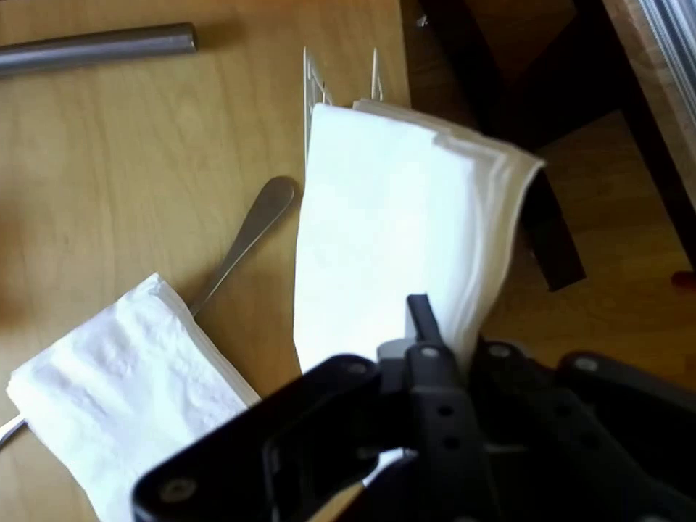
i need the depth for the point at (46,38)
Report lengths in m. Round it. Leave out the unit. -> 0.40
Which is at a greater distance from the camera, the point at (31,490) or the point at (518,289)? -> point at (518,289)
depth from camera for the point at (127,470)
Report lengths in m. Round it. Leave out the unit. -> 0.44
Tell me if the point at (655,264) is beyond 2.9 m from the camera. -> no
How far away from the viewer does the point at (3,415) sit in m? Round it. Leave out the unit. -> 0.45
depth of the point at (673,196)
Report lengths in m. Round it. Leave out the unit. -> 0.48
